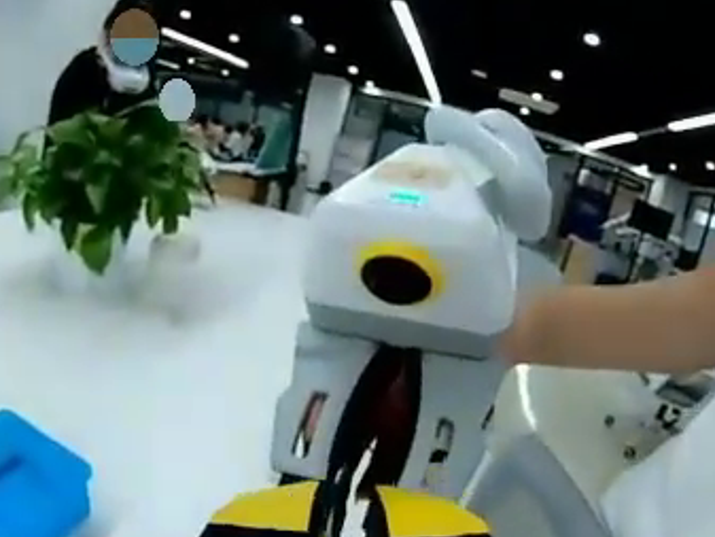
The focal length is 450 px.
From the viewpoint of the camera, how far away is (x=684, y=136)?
4.070 metres

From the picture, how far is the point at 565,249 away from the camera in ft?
16.405

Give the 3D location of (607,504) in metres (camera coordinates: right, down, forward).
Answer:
(0.176, 0.165, 0.248)

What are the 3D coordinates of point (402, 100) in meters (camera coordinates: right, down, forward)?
(0.574, -2.143, 5.444)

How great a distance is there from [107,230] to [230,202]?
3.678ft

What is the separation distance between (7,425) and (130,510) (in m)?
0.139

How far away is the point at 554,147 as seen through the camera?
200.53 inches

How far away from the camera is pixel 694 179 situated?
454.1 centimetres

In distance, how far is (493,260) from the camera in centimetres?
12.7

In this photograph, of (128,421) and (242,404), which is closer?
(128,421)

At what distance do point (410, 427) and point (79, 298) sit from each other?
2.257 ft

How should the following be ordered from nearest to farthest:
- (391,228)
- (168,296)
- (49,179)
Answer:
(391,228), (49,179), (168,296)

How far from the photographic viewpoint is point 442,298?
0.440 feet

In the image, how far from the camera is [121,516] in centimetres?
30.4

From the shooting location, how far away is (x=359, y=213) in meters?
0.128

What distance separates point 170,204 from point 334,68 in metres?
5.238

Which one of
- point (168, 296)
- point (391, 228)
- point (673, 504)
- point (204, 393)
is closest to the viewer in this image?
point (391, 228)

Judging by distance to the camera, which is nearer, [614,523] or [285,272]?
[614,523]

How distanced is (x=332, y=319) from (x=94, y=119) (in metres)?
0.688

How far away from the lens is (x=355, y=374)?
16.4cm

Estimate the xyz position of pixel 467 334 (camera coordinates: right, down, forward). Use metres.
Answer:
(0.037, 0.022, 0.146)

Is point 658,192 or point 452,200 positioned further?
point 658,192

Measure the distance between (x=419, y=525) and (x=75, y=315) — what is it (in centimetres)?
67.7
